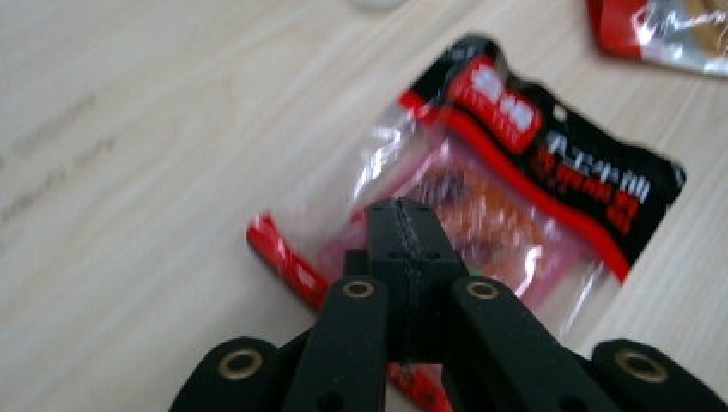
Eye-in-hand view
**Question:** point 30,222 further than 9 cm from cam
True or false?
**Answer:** True

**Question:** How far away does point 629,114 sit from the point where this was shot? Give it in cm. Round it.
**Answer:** 18 cm

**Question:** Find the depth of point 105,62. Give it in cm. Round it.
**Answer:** 18 cm

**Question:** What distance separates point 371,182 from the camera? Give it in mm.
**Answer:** 163 mm

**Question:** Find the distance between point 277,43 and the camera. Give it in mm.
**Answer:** 187 mm

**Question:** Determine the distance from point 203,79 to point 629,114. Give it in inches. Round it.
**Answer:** 8 in

